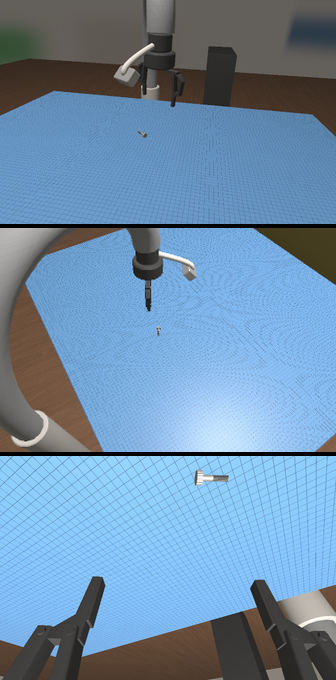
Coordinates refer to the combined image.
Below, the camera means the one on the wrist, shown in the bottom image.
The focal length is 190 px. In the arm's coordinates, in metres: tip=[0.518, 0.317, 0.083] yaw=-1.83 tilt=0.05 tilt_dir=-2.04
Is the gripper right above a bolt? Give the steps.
Bolt: at (202, 478)
Going straight down, the gripper lands at: (168, 498)
Gap right in the image: about 0.030 m
Gap up in the image: about 0.028 m
Image right, in the arm's axes = (cos(yaw), sin(yaw)) = (cos(-1.83), sin(-1.83)) = (-0.256, -0.967)
Image up, in the arm's axes = (-sin(yaw), cos(yaw)) = (0.967, -0.256)
Move = gap right * image right + gap up * image up = 0.030 * (-0.256, -0.967) + 0.028 * (0.967, -0.256) = (0.019, -0.036) m
New position = tip + move = (0.518, 0.317) + (0.019, -0.036) = (0.537, 0.281) m
Length of the move = sqrt(0.019^2 + (-0.036)^2) = 0.041 m
Lined up (within 0.02 m)? 0.041 >= 0.02, so no
